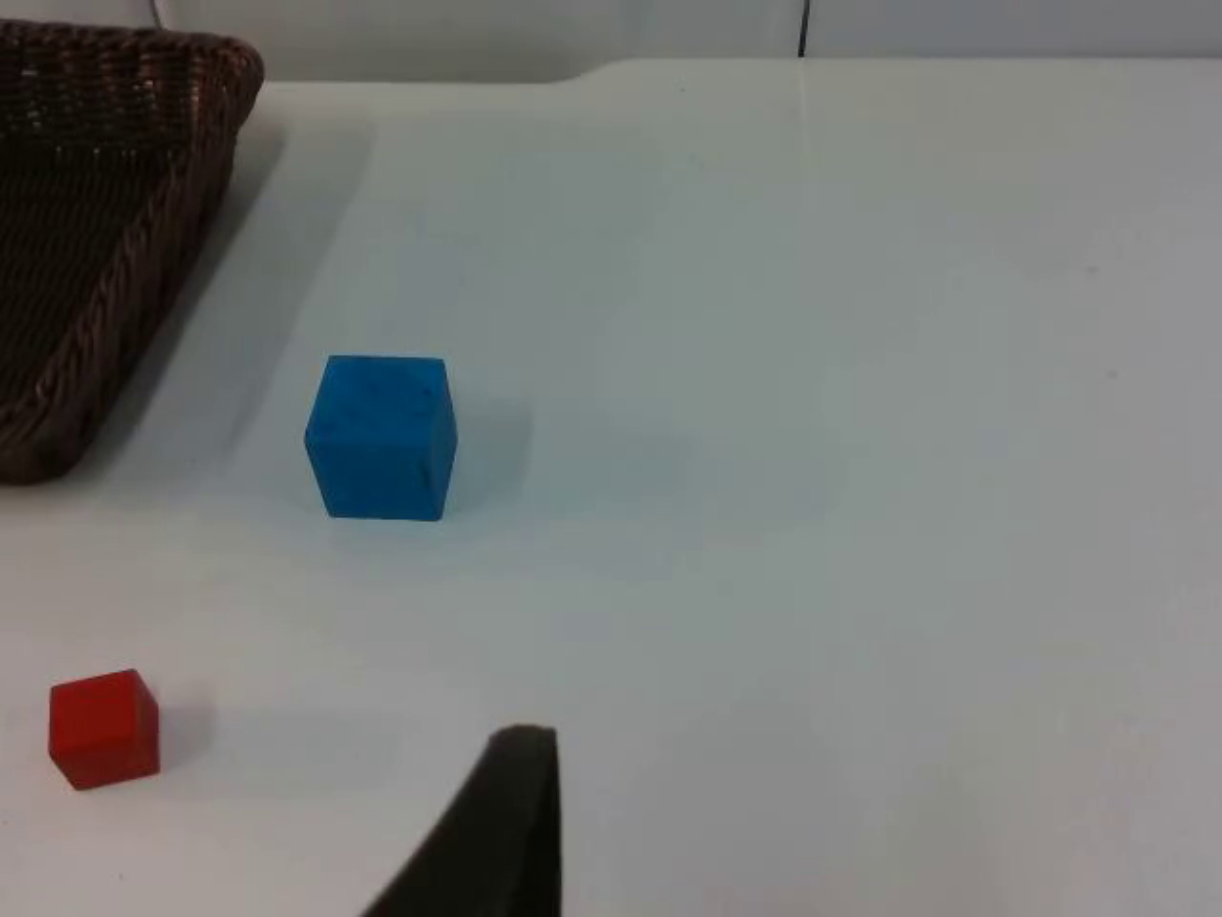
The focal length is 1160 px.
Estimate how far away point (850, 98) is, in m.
0.706
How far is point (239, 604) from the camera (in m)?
0.472
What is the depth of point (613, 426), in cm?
53.3
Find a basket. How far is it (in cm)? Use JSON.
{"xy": [121, 119], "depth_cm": 63.7}
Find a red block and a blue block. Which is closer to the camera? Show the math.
Red block: at (104, 717), depth ≈ 40.8 cm
Blue block: at (379, 430), depth ≈ 46.7 cm
Depths: 40.8 < 46.7
Answer: red block
